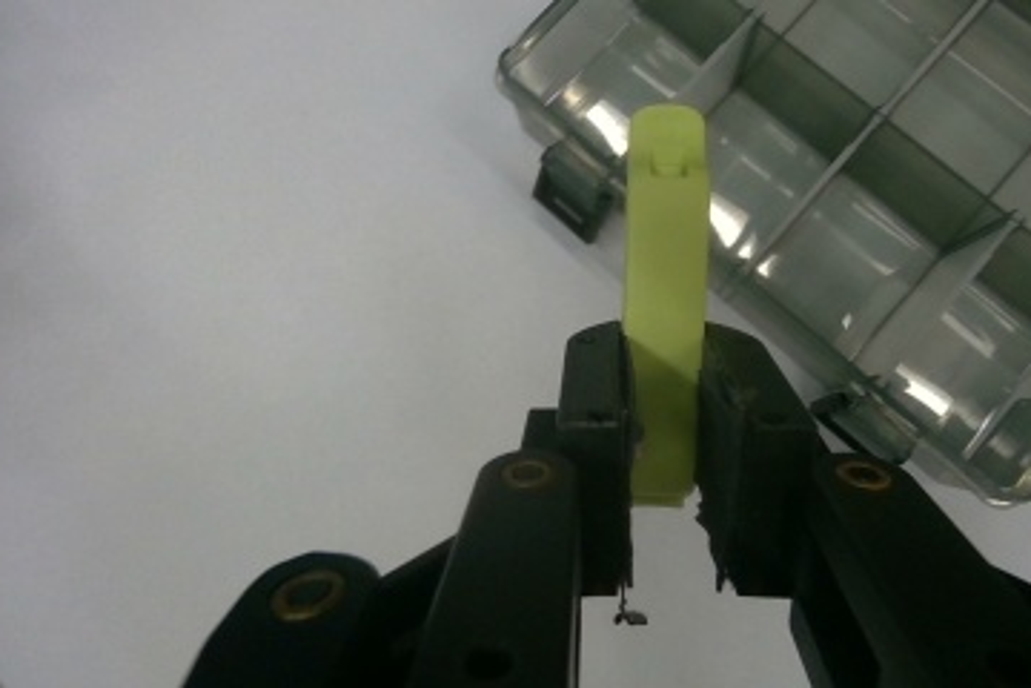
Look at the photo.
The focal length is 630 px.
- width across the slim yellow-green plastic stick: 0.010 m
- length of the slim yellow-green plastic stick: 0.056 m
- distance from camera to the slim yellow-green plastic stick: 0.084 m
